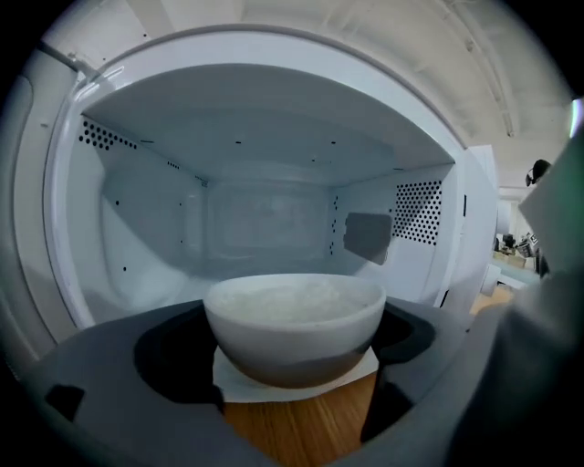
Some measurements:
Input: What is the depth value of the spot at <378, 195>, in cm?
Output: 18.0cm
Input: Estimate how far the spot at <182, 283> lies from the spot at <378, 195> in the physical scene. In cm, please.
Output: 32.4cm
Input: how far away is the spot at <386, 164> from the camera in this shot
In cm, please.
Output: 12.4cm
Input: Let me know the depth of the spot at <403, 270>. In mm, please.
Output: 136mm
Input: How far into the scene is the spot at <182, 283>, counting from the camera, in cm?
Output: 17.4cm
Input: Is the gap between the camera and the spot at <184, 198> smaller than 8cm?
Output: no
